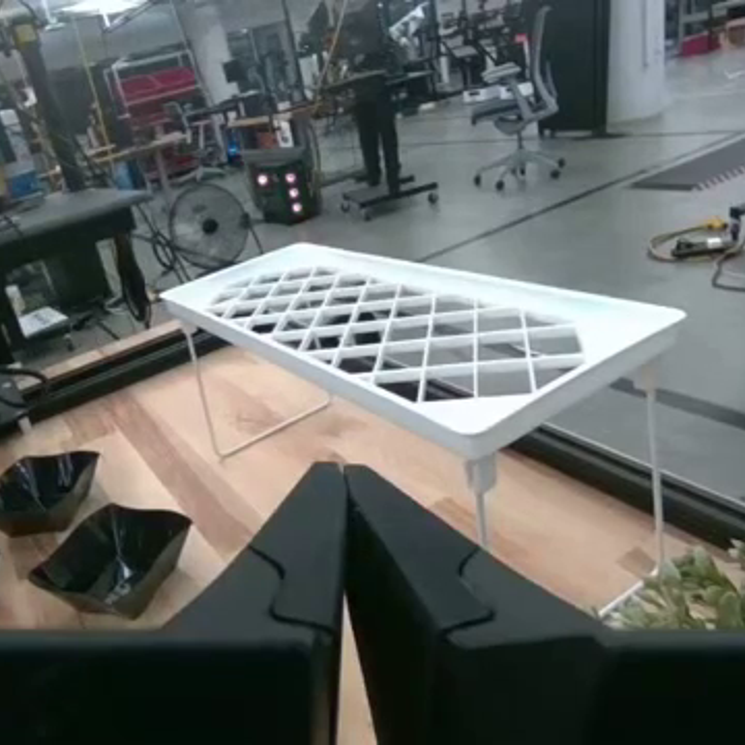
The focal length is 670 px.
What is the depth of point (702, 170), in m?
3.382
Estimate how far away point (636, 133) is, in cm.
434.8
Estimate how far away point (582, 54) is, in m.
4.145
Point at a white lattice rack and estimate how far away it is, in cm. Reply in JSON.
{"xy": [464, 352], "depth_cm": 34.4}
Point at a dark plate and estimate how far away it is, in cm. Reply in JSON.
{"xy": [104, 570], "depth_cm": 46.3}
